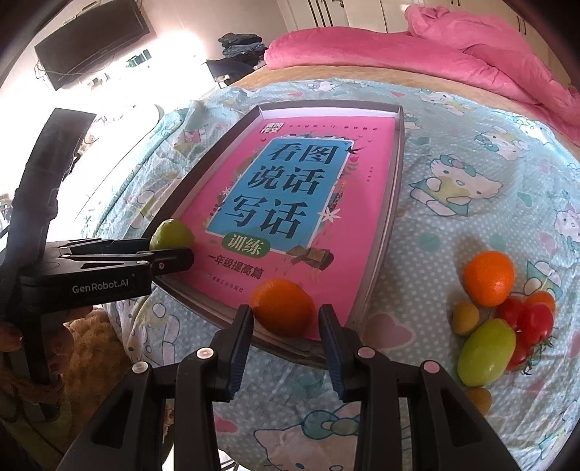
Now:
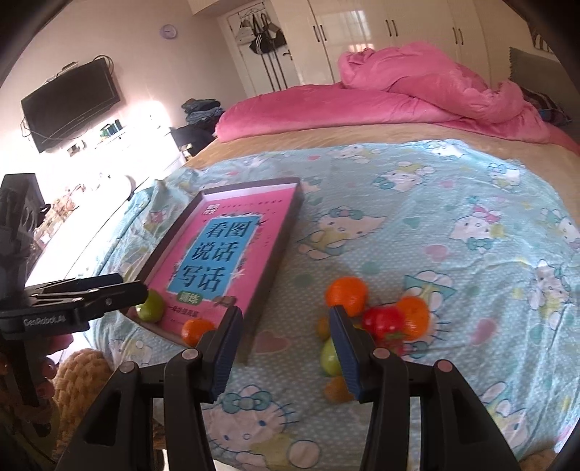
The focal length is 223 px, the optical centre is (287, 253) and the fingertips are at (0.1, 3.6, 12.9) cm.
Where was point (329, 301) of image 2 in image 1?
[468, 278]
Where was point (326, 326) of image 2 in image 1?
[473, 315]
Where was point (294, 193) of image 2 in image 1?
[396, 122]
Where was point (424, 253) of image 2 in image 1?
[540, 239]
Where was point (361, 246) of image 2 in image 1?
[488, 211]
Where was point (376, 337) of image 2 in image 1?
[526, 341]
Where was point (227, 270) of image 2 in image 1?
[311, 208]
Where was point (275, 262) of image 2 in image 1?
[395, 207]
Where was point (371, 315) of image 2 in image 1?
[513, 308]
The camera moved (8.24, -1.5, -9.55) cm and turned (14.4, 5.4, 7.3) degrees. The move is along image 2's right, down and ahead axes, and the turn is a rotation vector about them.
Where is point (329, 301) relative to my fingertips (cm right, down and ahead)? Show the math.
Match in image 1: (468, 278)
Lens distortion: too large to triangulate
Depth ~ 21.5 cm
Right of the camera ~ 4.2 cm
Down from the camera ~ 4.7 cm
Offset = (right, down, depth) - fingertips = (4.2, 4.7, 21.5) - (0.1, 3.6, 12.9) = (4.1, 1.1, 8.6) cm
Would the fingertips close on that exact spot? no
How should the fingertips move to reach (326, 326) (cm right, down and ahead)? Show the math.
Match in image 1: (473, 315)
Lens distortion: too large to triangulate
Depth ~ 20.2 cm
Right of the camera ~ 3.6 cm
Down from the camera ~ 6.9 cm
Offset = (right, down, depth) - fingertips = (3.6, 6.9, 20.2) - (0.1, 3.6, 12.9) = (3.5, 3.3, 7.3) cm
Would the fingertips close on that exact spot? no
